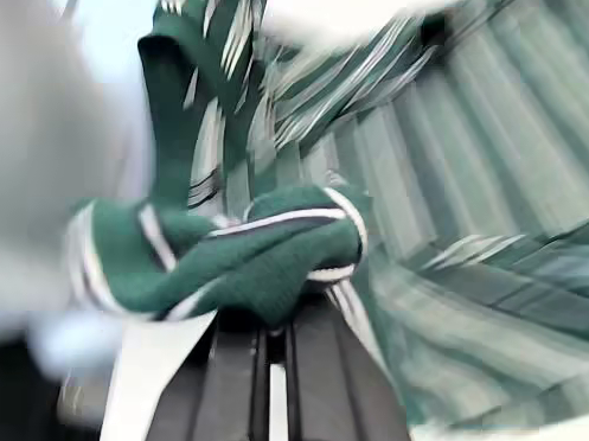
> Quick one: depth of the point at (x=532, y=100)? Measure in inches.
8
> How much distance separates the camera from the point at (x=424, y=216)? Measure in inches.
7
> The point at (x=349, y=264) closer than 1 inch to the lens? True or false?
false
